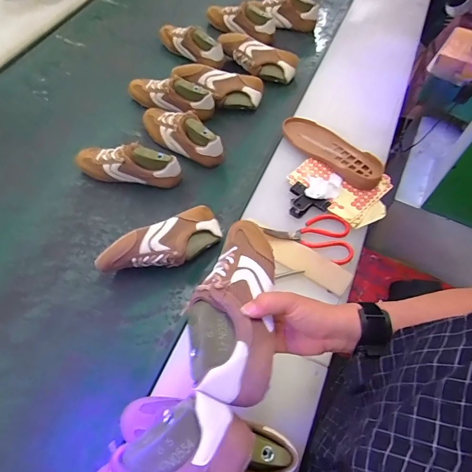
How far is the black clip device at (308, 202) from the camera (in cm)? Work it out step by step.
Edge pixels: (291, 202), (331, 202)
Real span parallel to the image plane ≈ 8.3 cm
Span in the image = 331 − 291 = 40 px
Focal length ≈ 350 px
Distance from the camera = focal length × real span / span in the image = 350 × 8.3 / 40 = 72.6 cm
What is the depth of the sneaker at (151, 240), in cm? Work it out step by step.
Edge pixels: (97, 269), (219, 223)
Real span parallel to the image plane ≈ 25.6 cm
Span in the image = √((219 − 97)² + (269 − 223)²) = 130 px
Distance from the camera = focal length × real span / span in the image = 350 × 25.6 / 130 = 68.9 cm
